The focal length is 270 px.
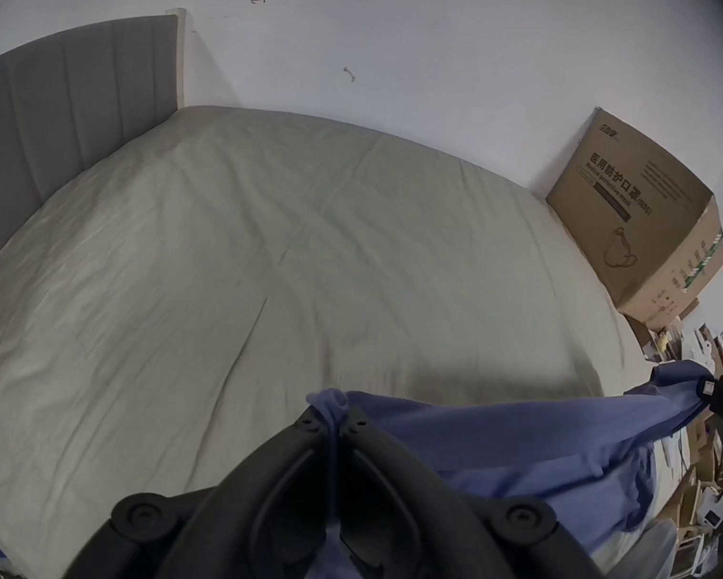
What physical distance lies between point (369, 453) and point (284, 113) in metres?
0.948

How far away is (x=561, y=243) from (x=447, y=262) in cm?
55.4

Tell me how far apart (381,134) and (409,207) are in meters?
0.454

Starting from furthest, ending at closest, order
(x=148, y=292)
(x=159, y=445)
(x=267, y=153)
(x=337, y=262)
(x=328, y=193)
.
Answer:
(x=267, y=153) → (x=328, y=193) → (x=337, y=262) → (x=148, y=292) → (x=159, y=445)

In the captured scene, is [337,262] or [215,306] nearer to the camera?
[215,306]

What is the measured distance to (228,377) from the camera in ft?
0.718

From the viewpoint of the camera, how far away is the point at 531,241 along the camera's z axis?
0.598 meters

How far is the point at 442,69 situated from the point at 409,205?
59.3cm

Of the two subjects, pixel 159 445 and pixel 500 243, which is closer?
pixel 159 445

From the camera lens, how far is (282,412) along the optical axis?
21.6 centimetres

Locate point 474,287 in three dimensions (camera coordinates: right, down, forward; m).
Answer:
(0.177, -0.003, 0.403)

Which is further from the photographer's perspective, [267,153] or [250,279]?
[267,153]

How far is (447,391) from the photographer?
0.276m

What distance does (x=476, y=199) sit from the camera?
64.4 cm

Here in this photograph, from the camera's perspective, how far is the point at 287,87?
2.328 feet

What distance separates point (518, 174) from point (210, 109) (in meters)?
1.173

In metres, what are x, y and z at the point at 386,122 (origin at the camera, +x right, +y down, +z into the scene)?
(0.095, -0.570, 0.815)

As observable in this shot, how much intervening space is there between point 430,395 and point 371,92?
88.8 centimetres

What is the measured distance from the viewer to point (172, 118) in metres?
0.595

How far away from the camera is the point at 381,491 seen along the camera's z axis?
0.211 feet

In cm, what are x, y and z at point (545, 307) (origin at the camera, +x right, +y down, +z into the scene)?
(34.9, 3.3, 43.8)

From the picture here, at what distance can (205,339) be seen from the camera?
0.234 m

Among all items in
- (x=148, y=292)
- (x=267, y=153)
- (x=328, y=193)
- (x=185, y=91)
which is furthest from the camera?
(x=185, y=91)
